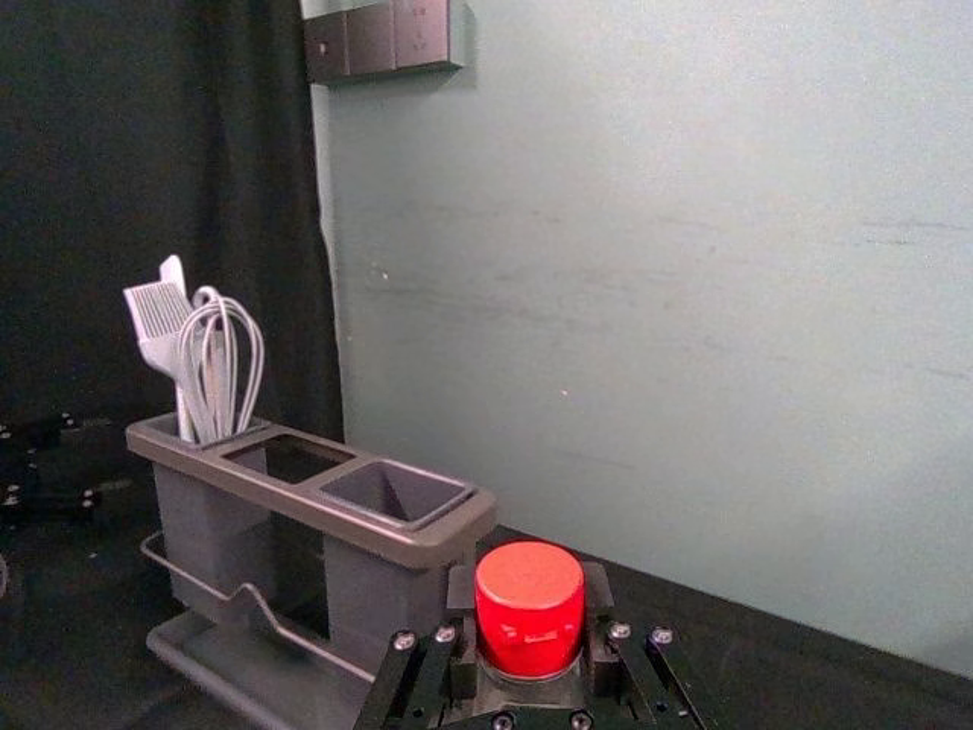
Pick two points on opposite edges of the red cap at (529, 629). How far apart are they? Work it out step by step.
Real size ≈ 3.0 cm
Edges: (529, 542), (529, 677)
Size in the image = 677 - 542 = 135 px
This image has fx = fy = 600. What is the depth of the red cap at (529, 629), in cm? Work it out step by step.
Depth = focal length * real size / size in the image = 600 * 3.0 / 135 = 13.3 cm
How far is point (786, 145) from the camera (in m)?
0.627
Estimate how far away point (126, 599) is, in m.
0.449
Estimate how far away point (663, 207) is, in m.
0.708
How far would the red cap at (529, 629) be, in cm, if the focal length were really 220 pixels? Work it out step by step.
Depth = focal length * real size / size in the image = 220 * 3.0 / 135 = 4.9 cm
